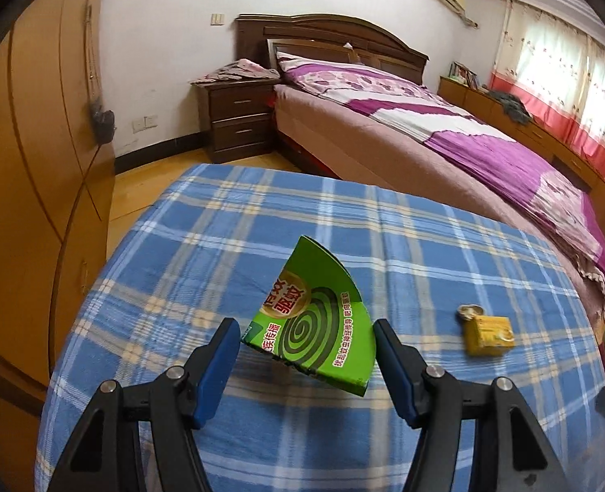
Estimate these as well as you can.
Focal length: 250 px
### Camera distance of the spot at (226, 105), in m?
Depth: 1.236 m.

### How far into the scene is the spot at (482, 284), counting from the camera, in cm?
Approximately 18.9 cm.

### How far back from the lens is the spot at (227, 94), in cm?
Around 119.2 cm.

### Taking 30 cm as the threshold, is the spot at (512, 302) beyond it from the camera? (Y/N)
N

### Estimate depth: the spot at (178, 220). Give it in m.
0.208 m.

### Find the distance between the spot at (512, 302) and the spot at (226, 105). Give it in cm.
About 151.1 cm apart.

